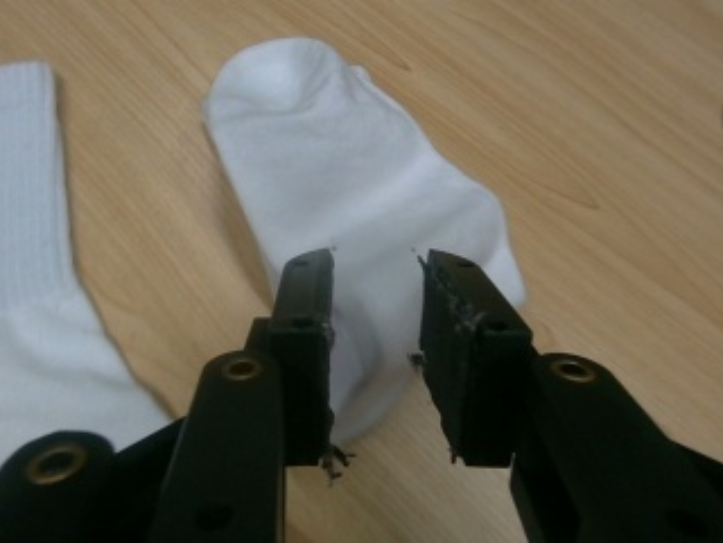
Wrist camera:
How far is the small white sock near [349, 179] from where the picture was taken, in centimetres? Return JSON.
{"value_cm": 16}
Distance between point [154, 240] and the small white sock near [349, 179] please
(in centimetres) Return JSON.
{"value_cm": 7}
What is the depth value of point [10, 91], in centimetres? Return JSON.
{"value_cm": 17}
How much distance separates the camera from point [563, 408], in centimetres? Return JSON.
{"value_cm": 6}
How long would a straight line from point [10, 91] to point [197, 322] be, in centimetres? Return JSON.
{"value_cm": 12}
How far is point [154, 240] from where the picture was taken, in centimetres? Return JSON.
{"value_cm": 16}
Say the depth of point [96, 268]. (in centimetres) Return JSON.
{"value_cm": 16}
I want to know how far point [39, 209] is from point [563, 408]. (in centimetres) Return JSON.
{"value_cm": 17}
